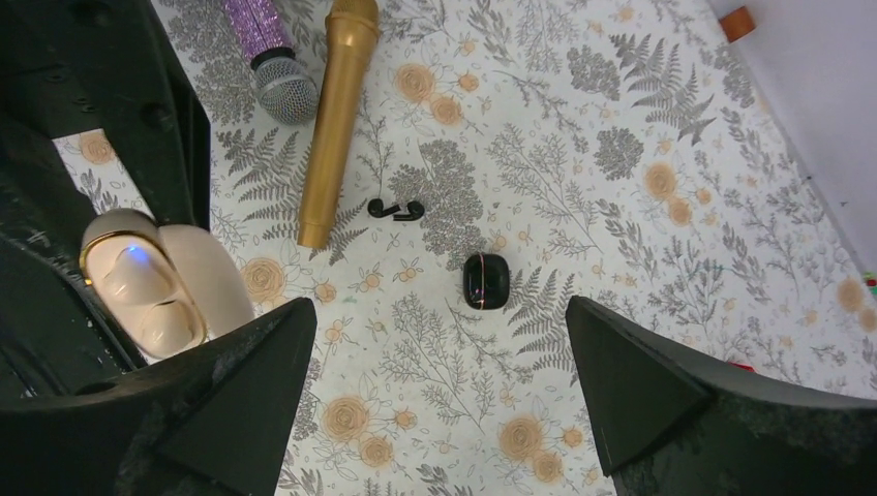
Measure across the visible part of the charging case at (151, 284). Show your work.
True size ~ 4.0 cm
Edge pixels: (112, 315), (214, 238)
Size in pixels = sqrt((214 - 112)**2 + (315 - 238)**2) = 128 px
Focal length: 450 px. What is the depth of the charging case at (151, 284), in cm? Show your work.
Distance = focal length * true size / size in pixels = 450 * 4.0 / 128 = 14.1 cm
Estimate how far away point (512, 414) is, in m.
0.44
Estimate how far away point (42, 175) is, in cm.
14.2
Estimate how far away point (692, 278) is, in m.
0.49
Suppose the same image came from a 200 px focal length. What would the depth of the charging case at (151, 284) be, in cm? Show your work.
Distance = focal length * true size / size in pixels = 200 * 4.0 / 128 = 6.2 cm
